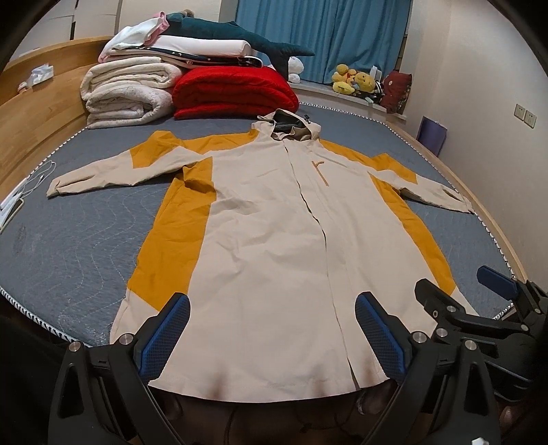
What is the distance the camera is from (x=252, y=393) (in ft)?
0.60

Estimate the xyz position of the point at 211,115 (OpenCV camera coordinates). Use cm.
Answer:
(-28.1, -53.7, 84.2)

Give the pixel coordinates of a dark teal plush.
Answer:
(239, 34)

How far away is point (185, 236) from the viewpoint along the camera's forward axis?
324 millimetres

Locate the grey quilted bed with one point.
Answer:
(78, 233)

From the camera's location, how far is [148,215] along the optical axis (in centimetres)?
36.0

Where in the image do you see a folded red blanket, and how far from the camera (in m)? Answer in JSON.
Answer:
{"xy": [233, 92], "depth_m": 0.737}

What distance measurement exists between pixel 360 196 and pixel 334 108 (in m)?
1.12

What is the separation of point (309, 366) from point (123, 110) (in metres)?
1.17

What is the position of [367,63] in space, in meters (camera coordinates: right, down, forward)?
(0.950, -1.681, 1.429)

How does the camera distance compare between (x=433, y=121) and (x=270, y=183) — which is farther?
(x=433, y=121)

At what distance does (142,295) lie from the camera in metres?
0.24

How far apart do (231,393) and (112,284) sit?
0.768 feet

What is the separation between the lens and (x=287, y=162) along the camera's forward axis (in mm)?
540

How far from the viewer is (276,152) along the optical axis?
573mm

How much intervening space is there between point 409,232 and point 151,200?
0.58 meters

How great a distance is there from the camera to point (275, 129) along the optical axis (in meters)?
0.67

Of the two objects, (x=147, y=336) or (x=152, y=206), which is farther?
(x=152, y=206)

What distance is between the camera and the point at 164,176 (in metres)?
0.46

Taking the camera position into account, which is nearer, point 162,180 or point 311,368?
point 311,368
